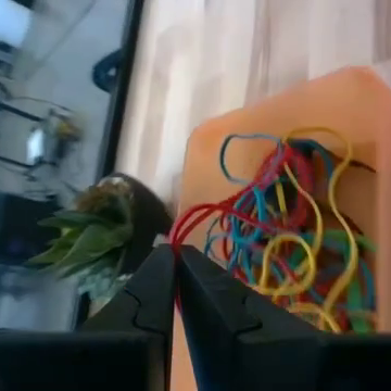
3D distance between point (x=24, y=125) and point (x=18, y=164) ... 42.0 centimetres
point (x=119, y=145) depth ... 47.5 centimetres
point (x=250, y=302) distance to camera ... 7.1 centimetres
